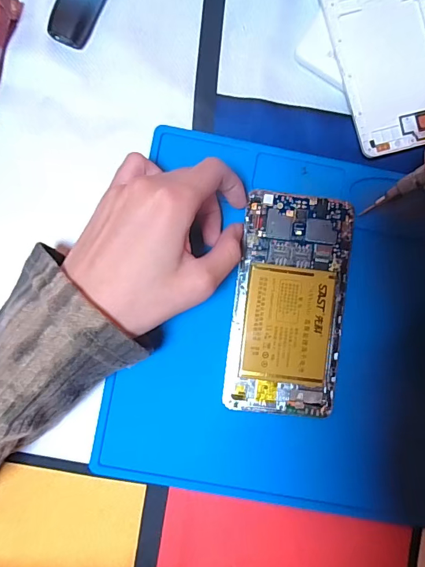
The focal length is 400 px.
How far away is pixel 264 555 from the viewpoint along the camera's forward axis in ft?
0.824

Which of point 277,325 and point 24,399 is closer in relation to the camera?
point 24,399

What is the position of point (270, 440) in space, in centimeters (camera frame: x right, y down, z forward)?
(3.9, 10.3, 25.7)

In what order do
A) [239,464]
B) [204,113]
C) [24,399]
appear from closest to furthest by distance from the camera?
1. [24,399]
2. [239,464]
3. [204,113]

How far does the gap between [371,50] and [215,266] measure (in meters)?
0.180

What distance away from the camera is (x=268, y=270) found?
257 millimetres

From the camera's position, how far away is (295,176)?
272mm

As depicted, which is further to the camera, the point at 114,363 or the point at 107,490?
the point at 107,490

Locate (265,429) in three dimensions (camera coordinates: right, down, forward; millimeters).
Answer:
(35, 96, 257)

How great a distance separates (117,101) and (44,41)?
6.1 cm

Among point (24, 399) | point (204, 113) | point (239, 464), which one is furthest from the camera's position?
point (204, 113)

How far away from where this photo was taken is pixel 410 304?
25.9 cm

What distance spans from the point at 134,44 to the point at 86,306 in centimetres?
18.7

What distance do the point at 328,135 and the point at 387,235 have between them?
78mm

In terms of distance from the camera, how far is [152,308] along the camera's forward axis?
0.213 meters

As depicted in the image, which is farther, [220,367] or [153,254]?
[220,367]

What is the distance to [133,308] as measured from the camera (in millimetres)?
210

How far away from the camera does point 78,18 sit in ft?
0.916

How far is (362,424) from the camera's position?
258mm

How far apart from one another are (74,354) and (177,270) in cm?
6.5

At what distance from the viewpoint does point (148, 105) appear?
27.9 cm

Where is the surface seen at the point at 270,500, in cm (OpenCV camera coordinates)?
(3.8, 14.1, 25.1)

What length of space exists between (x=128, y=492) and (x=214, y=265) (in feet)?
0.519
